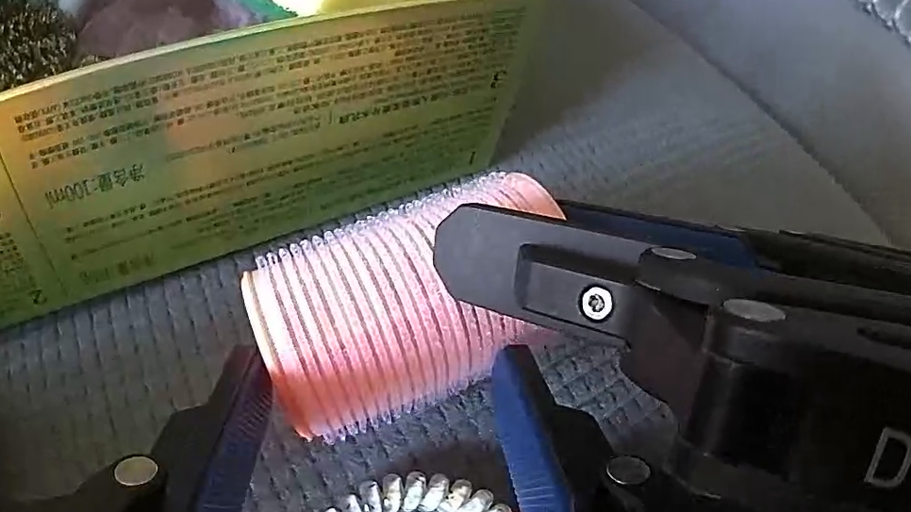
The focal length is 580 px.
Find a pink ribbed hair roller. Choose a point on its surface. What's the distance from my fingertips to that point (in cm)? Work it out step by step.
Where the fingertips would meet: pixel (381, 359), depth: about 13.1 cm
Pink ribbed hair roller: pixel (359, 330), depth: about 10.9 cm
Forward = object depth - fingertip depth = 10.9 - 13.1 = -2.2 cm
Right of the fingertips: about -0.4 cm
Down from the fingertips: about -1.2 cm
Distance = sqrt(forward^2 + right^2 + down^2) = sqrt((-2.2)^2 + (-0.4)^2 + (-1.2)^2) = 2.5 cm
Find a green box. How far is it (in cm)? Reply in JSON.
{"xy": [13, 206], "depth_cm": 10.3}
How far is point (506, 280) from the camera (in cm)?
9.5
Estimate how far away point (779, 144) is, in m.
0.24
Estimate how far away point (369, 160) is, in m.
0.15
